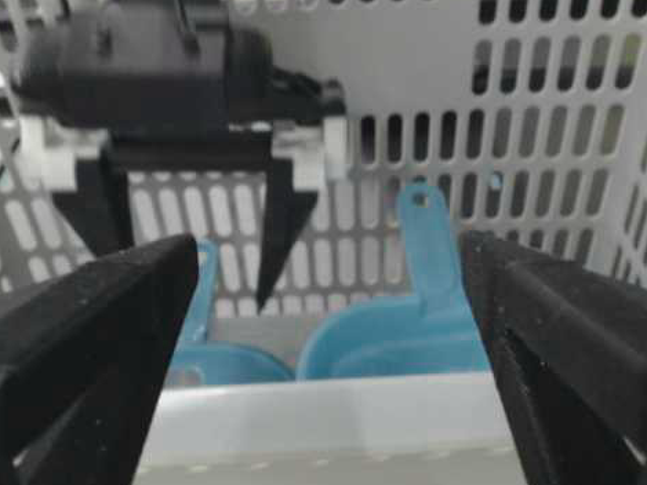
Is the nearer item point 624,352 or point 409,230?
point 624,352

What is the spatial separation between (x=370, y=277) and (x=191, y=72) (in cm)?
24.2

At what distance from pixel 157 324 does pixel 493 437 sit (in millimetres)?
95

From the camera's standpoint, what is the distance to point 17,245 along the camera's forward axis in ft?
1.752

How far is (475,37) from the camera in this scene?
46.7cm

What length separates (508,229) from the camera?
0.540 m

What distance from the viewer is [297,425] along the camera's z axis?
0.201 meters

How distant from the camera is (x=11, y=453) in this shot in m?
0.086

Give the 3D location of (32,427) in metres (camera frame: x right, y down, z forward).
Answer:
(-0.029, 0.019, 0.091)

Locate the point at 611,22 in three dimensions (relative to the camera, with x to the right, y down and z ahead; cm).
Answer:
(14.9, -11.4, 46.3)

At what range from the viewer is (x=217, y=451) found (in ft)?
0.649

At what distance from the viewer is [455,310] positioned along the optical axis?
0.426 meters

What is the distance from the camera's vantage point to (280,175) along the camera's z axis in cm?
37.2

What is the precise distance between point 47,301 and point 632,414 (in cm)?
6.8

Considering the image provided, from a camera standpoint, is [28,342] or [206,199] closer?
[28,342]

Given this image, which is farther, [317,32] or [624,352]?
[317,32]

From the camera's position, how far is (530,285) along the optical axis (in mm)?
118

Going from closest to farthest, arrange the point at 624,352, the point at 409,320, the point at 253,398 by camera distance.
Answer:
the point at 624,352
the point at 253,398
the point at 409,320

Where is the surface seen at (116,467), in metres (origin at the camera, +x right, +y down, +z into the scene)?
(-0.028, 0.030, 0.121)

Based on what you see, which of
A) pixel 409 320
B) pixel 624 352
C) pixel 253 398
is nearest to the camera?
pixel 624 352

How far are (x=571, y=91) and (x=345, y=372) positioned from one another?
0.196 m

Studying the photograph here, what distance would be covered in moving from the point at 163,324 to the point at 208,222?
1.310 ft

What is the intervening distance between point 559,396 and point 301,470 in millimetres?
93
